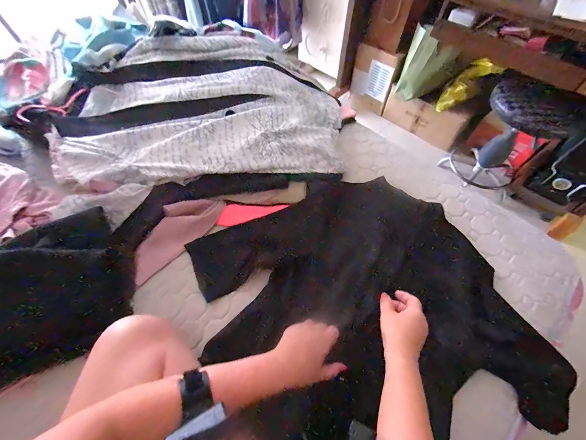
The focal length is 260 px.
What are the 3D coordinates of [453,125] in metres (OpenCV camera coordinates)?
(0.857, -0.504, 1.403)

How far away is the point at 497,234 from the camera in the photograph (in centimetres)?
59.1

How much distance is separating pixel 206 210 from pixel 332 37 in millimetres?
1655

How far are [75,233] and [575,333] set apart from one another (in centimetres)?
171.9

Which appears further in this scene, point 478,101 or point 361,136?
point 478,101

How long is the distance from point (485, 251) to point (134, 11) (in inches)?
108.36

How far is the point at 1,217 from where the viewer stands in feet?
1.89

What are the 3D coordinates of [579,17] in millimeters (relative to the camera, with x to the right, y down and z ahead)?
(880, -621, 809)

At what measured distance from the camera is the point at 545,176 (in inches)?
46.05

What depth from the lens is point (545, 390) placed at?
1.421ft

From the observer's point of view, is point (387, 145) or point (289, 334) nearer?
point (289, 334)

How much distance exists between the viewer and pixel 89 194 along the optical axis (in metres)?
0.55

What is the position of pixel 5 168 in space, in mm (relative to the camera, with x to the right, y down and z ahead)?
(-700, -126, 640)

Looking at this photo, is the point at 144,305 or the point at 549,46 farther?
the point at 549,46

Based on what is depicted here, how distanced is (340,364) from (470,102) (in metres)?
1.45

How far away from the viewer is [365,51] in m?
1.45

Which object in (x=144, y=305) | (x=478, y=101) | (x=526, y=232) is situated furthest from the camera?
(x=478, y=101)

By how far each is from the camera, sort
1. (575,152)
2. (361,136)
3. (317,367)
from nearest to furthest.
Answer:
(317,367), (361,136), (575,152)

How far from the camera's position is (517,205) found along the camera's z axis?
1.28 m

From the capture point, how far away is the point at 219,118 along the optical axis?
1.990ft

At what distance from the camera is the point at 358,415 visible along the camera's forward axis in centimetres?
41.0

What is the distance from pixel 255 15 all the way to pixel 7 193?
1680 mm

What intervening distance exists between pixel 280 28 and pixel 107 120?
1.47 metres
